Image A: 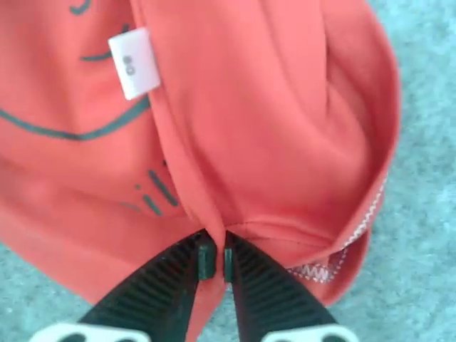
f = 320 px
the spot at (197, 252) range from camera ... 0.114 m
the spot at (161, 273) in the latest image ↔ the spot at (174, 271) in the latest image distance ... 0.004 m
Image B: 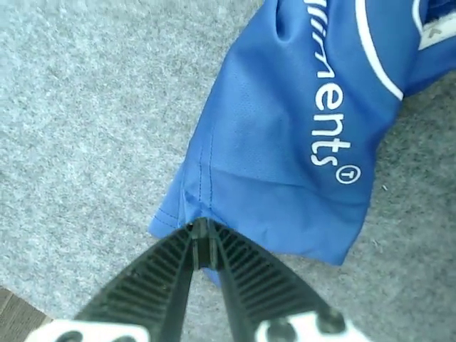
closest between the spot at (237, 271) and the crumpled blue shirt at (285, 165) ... the spot at (237, 271)
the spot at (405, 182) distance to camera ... 0.202 m
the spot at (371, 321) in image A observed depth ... 0.187 m
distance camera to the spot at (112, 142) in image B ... 0.216 m
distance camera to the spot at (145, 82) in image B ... 0.207 m
